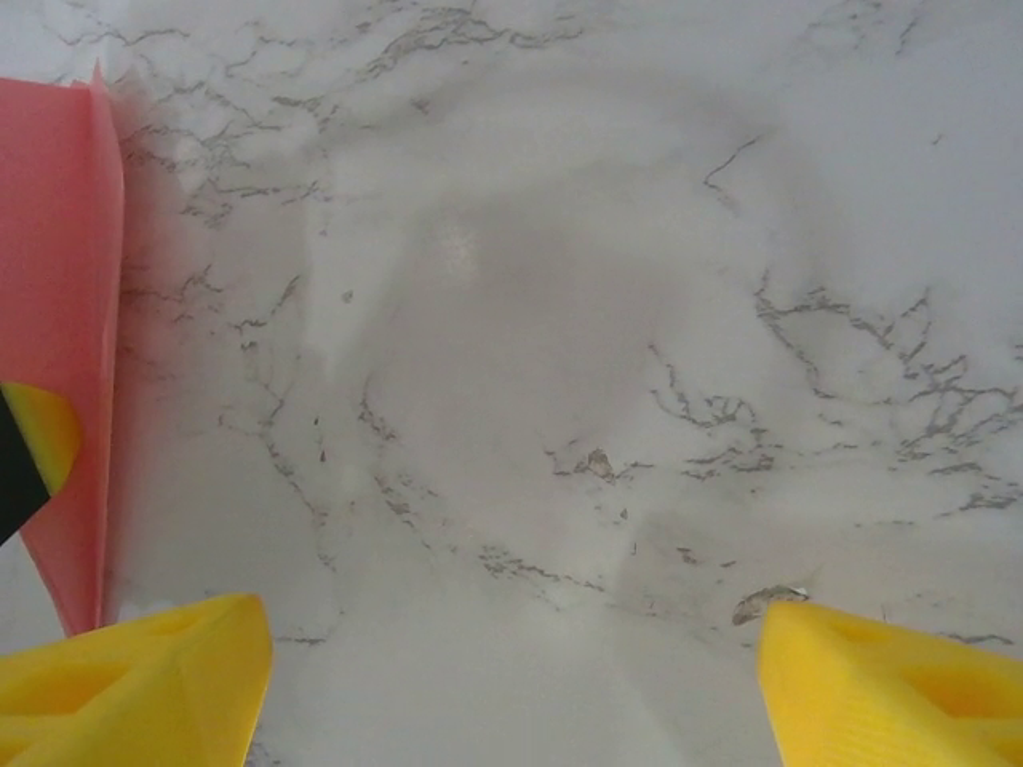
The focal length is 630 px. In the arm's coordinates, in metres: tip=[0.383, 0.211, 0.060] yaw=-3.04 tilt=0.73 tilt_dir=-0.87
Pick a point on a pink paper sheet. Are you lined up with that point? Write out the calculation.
Pink paper sheet: pixel (61, 179)
Where the gripper would land if lowered vertically: (613, 587)
Offset right in the image ~ -0.202 m
Offset up in the image ~ 0.132 m
Image right, in the arm's axes = (cos(yaw), sin(yaw)) = (cos(-3.04), sin(-3.04)) = (-0.995, -0.101)
Image up, in the arm's axes = (-sin(yaw), cos(yaw)) = (0.101, -0.995)
Move = offset right * image right + offset up * image up = -0.202 * (-0.995, -0.101) + 0.132 * (0.101, -0.995) = (0.214, -0.111) m
Goal = tip + move = (0.383, 0.211) + (0.214, -0.111) = (0.597, 0.100) m
Distance to move = sqrt(0.214**2 + (-0.111)**2) = 0.241 m
Lined up (within 0.02 m)? 0.241 >= 0.02, so no
